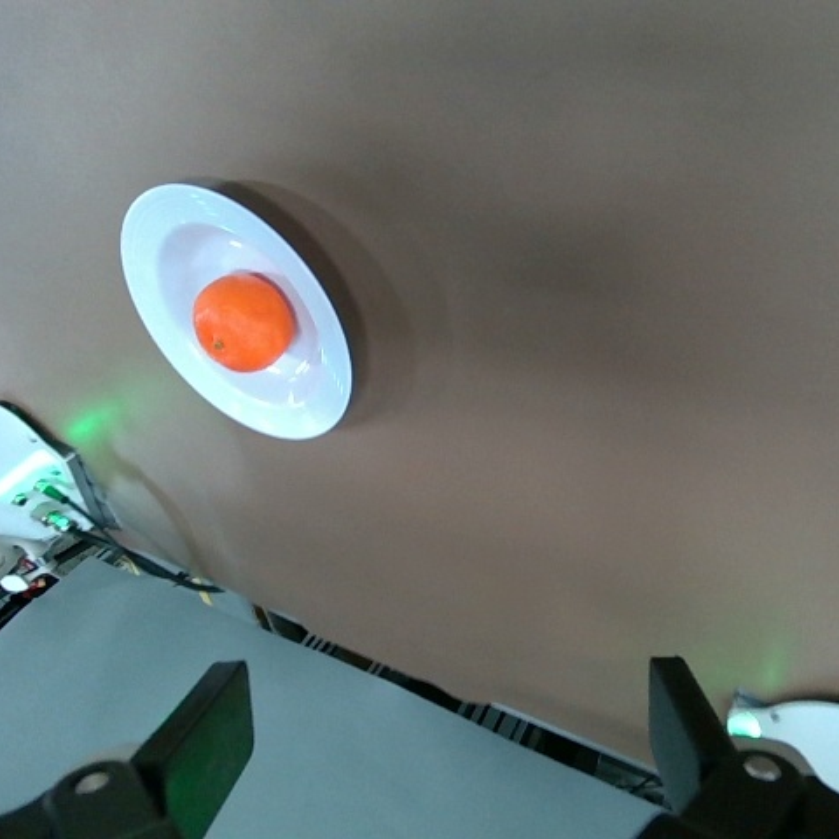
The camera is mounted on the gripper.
- For the slowest grab of the plate seen at (187, 235), should the gripper parked at the right or left edge of the picture be used?
= right
- Is the plate seen at (187, 235) lost if only the left half of the frame is kept?
= no
